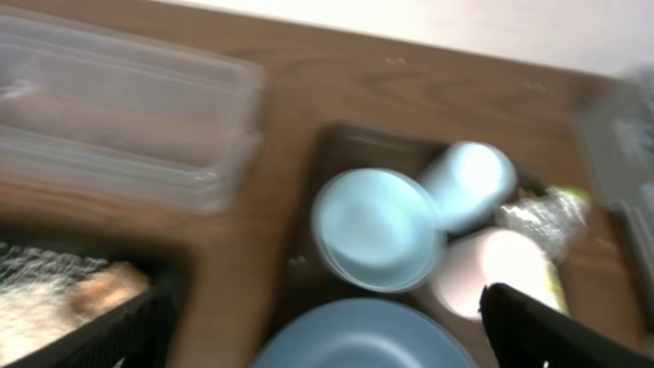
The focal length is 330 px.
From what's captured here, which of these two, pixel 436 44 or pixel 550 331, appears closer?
pixel 550 331

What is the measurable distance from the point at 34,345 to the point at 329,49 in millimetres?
468

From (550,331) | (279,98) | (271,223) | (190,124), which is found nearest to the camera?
(550,331)

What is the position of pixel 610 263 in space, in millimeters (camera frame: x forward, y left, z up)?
(388, -332, -93)

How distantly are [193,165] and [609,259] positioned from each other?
499 millimetres

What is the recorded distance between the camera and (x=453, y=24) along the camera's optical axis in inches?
19.50

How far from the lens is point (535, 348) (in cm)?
7.3

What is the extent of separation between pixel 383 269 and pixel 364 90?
253 millimetres

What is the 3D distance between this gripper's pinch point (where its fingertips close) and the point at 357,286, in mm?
251

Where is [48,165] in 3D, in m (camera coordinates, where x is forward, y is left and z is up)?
(0.345, 0.295, 0.021)

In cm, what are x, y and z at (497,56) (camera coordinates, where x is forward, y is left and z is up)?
(54.0, -27.4, 21.0)

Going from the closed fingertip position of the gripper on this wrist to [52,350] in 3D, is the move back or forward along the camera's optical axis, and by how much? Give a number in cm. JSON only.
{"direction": "back", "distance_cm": 3.6}

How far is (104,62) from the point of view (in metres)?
0.349

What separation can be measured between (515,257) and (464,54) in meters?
0.378

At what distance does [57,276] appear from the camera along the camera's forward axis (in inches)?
11.70

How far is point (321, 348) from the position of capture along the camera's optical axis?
29.2cm

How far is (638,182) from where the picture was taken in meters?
0.388

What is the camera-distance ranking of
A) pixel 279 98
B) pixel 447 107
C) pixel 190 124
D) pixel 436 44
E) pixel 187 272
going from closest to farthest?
pixel 187 272, pixel 190 124, pixel 279 98, pixel 447 107, pixel 436 44

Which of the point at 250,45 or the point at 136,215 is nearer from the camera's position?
the point at 136,215

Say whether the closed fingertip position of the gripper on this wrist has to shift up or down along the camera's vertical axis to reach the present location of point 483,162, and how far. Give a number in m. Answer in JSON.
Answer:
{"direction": "up", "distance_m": 0.056}

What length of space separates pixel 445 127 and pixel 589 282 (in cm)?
24.8

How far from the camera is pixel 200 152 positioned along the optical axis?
38.1 centimetres

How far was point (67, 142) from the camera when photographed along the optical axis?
0.363 m

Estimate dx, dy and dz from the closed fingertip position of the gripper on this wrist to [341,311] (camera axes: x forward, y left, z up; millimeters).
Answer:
(191, -11, -76)

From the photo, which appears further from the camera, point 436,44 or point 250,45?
point 436,44

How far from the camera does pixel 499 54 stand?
535mm

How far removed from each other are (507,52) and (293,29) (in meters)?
0.343
